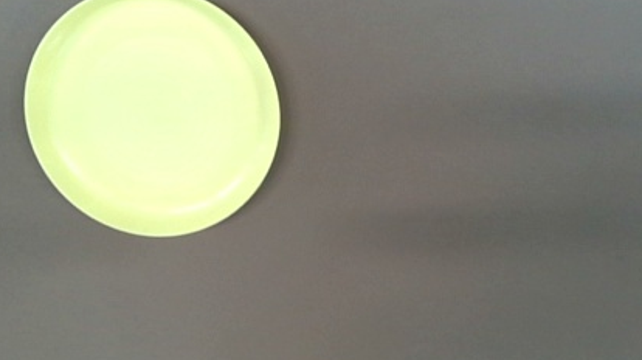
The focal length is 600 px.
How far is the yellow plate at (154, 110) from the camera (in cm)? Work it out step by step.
Physical size ≈ 18.5 cm
Opposite edges: (25, 110), (278, 110)
Apparent size = 278 - 25 = 253 px
Depth = focal length × physical size / apparent size = 600 × 18.5 / 253 = 43.9 cm
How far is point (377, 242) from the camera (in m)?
0.484
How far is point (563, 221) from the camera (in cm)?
47.8
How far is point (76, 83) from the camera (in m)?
0.440
